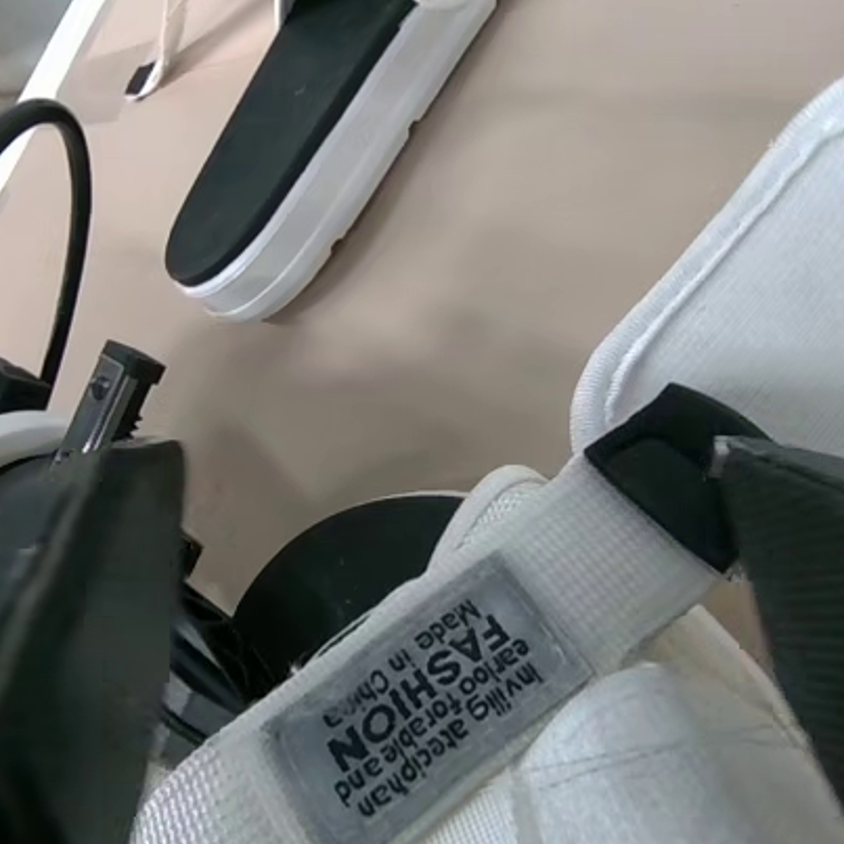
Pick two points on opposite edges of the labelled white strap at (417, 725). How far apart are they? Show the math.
Real span ≈ 2.4 cm
Edge pixels: (346, 636), (470, 791)
Span in the image = √((470 - 346)² + (791 - 636)²) = 198 px
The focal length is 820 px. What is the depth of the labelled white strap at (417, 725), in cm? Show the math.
Depth = focal length · real span / span in the image = 820 · 2.4 / 198 = 9.9 cm
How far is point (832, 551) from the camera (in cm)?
7.5
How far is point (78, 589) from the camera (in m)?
0.067
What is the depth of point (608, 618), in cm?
10.2
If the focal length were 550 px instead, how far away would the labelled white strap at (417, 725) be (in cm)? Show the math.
Depth = focal length · real span / span in the image = 550 · 2.4 / 198 = 6.7 cm
